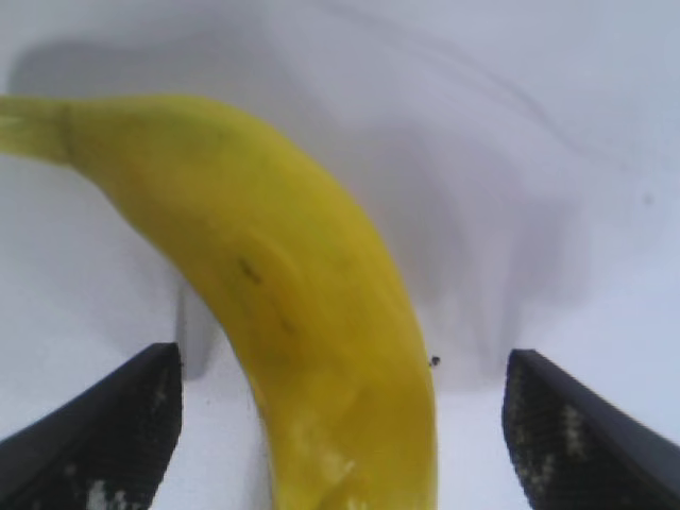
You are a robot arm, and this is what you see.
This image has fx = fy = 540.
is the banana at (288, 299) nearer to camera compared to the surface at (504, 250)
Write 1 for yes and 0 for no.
1
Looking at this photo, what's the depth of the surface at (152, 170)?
10.1 centimetres, roughly.
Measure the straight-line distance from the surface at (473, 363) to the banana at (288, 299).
Around 5.9 centimetres.
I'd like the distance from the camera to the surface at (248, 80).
12.1 centimetres, roughly.
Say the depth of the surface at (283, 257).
Looks like 9.8 centimetres.
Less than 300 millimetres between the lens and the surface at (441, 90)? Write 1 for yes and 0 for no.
1
